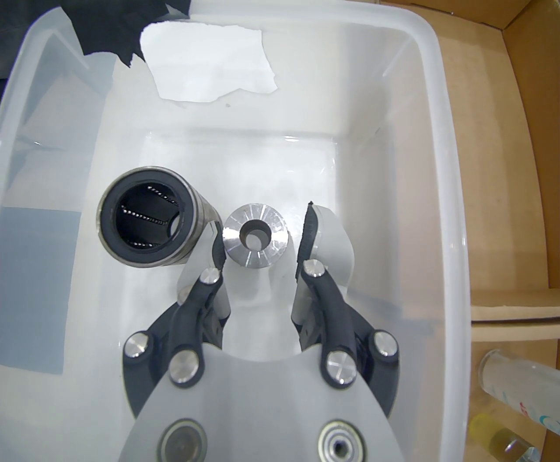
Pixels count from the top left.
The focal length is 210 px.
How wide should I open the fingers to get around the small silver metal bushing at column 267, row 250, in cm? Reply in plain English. From the image, the width of the small silver metal bushing at column 267, row 250 is estimated at 3.8cm.
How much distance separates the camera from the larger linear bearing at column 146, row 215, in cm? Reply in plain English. The camera sees the larger linear bearing at column 146, row 215 at a depth of 12.5cm.
